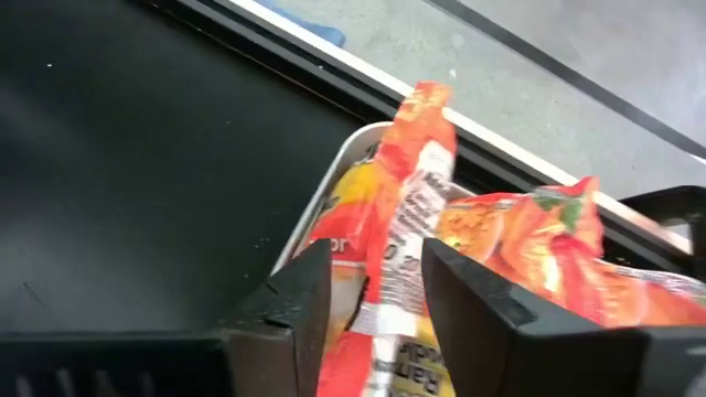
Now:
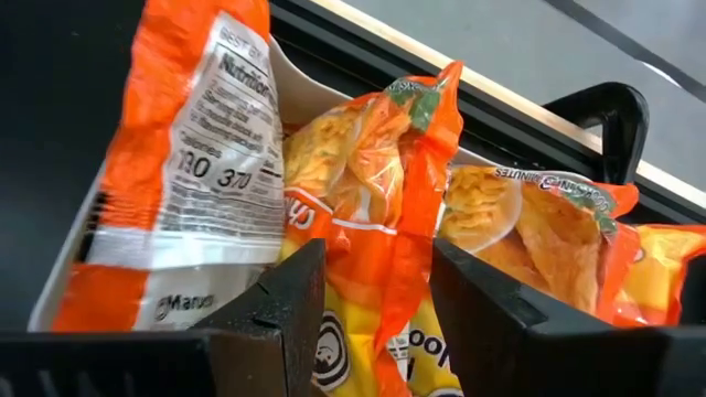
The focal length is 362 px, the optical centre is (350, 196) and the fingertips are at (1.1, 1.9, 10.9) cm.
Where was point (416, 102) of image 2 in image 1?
[564, 209]
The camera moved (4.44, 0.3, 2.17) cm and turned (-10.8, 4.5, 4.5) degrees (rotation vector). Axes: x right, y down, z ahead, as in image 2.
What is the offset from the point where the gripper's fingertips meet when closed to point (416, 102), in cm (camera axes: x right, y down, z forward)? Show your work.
Match in image 1: (564, 209)
Lens distortion: small
Corrected for the turn = (564, 209) rotated by (10.8, -4.5, -4.5) degrees = (528, 126)
Parallax in x = 528 - 416 = 112 px
Pixels from centre = 528 - 350 = 178 px
Depth = (focal length · move right - pixels from centre · move ahead) / parallax = (362 · 4.44 - 178 · 2.17) / 112 = (1607.28 - 386.26) / 112 = 1221.02 / 112 = 10.9 cm
Right of the camera = (x - centre x) · depth / focal length = (416 - 350) · 10.9 / 362 = 2.0 cm
Down from the camera = (y - centre y) · depth / focal length = (102 - 196) · 10.9 / 362 = -2.8 cm
From the fingertips = (right, down, depth) - fingertips = (2.0, -2.8, 10.9) - (1.1, 1.9, 10.9) = (0.9, -4.7, 0.0) cm
Between the fingers? no
